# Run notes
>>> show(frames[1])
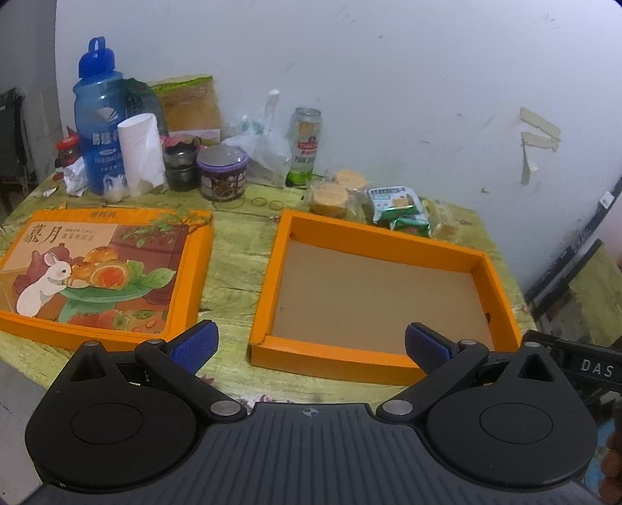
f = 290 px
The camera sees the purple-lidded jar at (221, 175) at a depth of 19 inches.
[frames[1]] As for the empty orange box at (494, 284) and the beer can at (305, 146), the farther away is the beer can.
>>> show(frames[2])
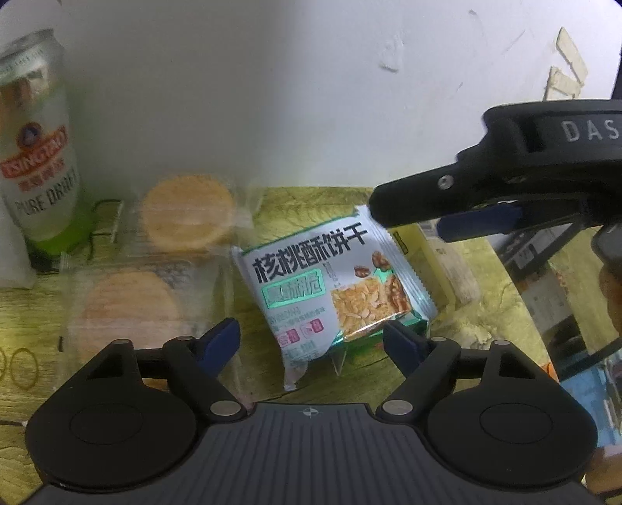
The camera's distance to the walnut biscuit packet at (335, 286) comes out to 6 inches.
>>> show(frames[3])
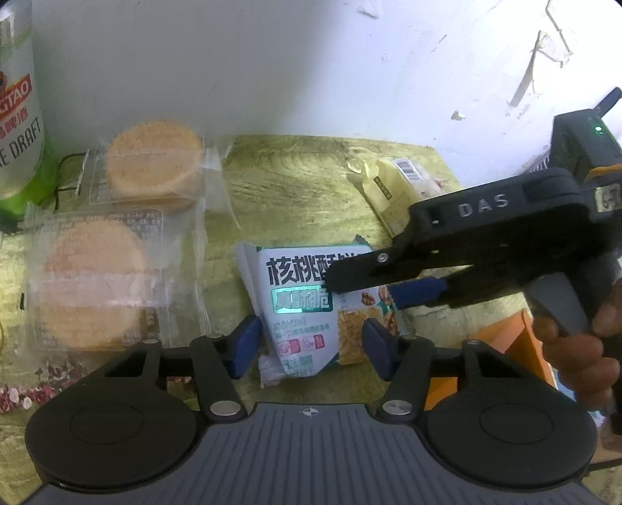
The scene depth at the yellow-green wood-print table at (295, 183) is 10 inches.
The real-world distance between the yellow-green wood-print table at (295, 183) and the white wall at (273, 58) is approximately 4 inches.
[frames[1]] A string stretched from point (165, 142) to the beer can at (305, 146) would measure 11 inches.
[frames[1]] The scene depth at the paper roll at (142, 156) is 18 inches.
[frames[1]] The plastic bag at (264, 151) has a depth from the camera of 20 inches.
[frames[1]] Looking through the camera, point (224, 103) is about 21 inches away.
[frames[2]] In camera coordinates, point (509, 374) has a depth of 3 inches.
